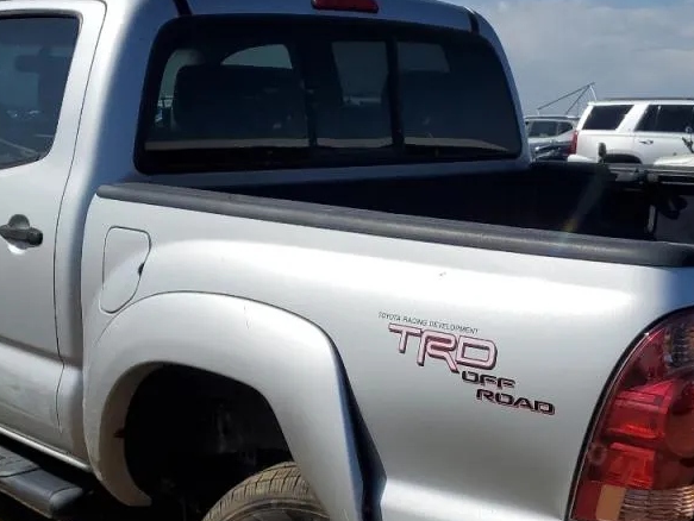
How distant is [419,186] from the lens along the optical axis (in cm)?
421

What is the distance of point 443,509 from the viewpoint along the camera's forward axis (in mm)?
2448

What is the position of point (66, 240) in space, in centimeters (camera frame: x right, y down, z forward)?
(-80, -5, 352)

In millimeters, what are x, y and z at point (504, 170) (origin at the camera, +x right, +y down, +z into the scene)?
(588, -334, 4532)

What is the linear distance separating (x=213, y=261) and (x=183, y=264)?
0.12m

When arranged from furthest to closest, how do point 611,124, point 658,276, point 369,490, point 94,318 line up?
point 611,124 > point 94,318 > point 369,490 > point 658,276

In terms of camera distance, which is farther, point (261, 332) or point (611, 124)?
point (611, 124)

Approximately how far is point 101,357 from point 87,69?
87 centimetres

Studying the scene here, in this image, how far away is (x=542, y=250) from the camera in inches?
91.7

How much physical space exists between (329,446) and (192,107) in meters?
1.52

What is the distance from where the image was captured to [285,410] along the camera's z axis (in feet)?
9.02

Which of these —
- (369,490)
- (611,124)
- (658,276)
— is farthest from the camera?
(611,124)

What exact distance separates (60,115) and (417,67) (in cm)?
134

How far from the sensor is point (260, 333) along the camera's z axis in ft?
9.27

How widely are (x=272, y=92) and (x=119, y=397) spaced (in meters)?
1.19

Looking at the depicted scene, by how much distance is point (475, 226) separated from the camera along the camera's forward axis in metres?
2.50

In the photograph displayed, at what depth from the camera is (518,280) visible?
235 cm

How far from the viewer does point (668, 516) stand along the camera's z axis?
223 centimetres

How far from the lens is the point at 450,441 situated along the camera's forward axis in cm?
242

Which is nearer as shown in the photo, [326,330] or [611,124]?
[326,330]

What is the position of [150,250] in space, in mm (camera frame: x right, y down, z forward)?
(-514, -24, 3236)

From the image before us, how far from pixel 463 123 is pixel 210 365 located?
1.96 meters
